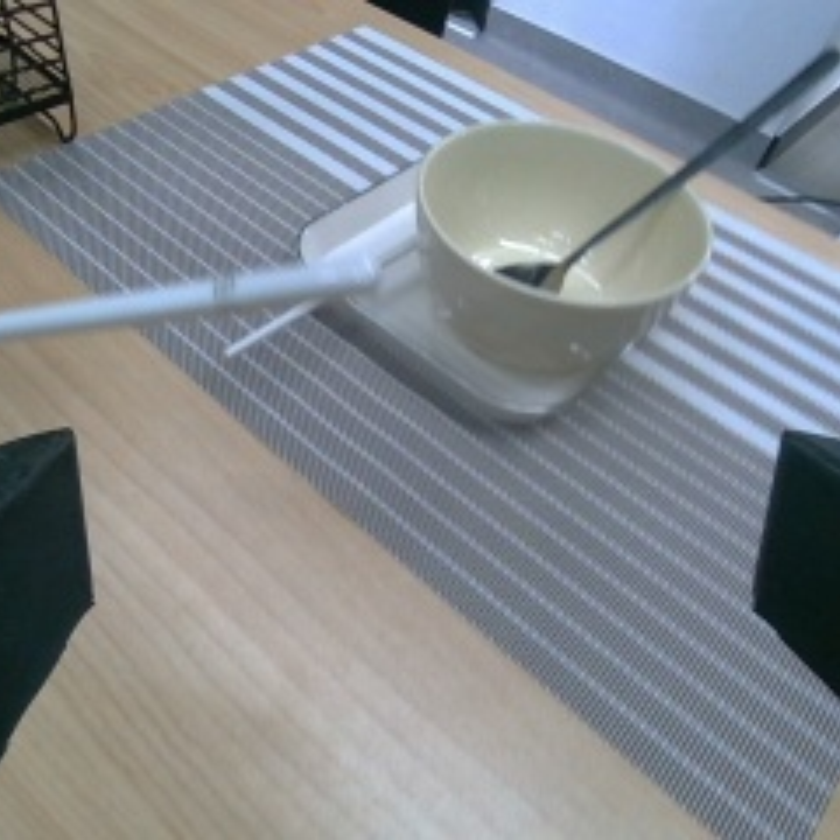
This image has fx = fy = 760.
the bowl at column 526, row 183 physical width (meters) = 0.114
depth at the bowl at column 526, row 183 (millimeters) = 354
